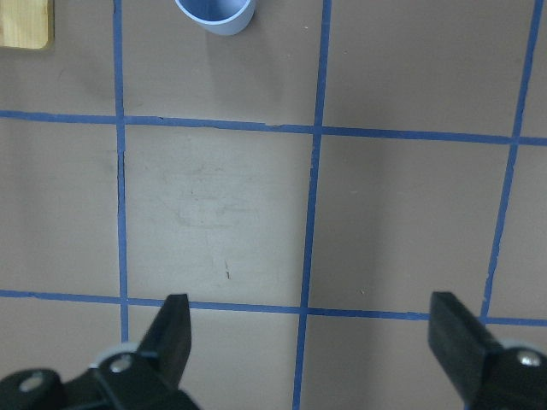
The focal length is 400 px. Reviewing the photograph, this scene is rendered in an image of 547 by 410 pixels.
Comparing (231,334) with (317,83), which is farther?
(231,334)

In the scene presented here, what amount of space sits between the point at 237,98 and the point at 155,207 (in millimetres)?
169

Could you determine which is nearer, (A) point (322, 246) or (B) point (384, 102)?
(B) point (384, 102)

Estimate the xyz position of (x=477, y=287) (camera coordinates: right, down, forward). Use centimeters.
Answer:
(25.7, 10.9, 52.1)

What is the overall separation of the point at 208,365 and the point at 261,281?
0.14 meters

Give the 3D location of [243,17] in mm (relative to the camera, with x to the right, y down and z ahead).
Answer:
(-36, -178, 381)

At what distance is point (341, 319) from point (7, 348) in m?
0.46

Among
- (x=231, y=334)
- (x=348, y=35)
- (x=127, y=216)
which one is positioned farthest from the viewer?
(x=231, y=334)

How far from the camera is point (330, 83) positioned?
18.50 inches

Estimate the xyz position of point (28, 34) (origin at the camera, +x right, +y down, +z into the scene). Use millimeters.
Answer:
(-288, -194, 454)

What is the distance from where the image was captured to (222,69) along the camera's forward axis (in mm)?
468

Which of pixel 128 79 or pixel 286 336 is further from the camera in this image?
pixel 286 336

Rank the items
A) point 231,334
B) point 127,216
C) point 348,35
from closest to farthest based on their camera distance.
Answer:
1. point 348,35
2. point 127,216
3. point 231,334

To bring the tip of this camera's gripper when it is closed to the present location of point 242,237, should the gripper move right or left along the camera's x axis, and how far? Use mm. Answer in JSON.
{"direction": "left", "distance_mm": 60}

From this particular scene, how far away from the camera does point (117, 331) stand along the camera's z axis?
538 millimetres

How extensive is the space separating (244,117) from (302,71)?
8.7 centimetres

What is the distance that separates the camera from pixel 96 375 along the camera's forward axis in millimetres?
95

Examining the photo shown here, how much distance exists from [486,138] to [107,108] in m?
0.46

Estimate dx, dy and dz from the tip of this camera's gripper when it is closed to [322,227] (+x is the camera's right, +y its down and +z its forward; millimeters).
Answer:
(42, -8, 347)

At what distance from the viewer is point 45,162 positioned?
492 millimetres

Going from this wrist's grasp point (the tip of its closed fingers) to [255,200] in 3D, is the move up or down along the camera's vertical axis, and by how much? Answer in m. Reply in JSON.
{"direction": "up", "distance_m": 0.043}

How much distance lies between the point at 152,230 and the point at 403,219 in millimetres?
318

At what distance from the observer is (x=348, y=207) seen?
1.642ft

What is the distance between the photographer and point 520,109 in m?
0.47

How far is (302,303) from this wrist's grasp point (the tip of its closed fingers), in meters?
0.38

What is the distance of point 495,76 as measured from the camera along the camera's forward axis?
46.7 cm

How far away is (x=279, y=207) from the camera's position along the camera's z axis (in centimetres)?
50.1
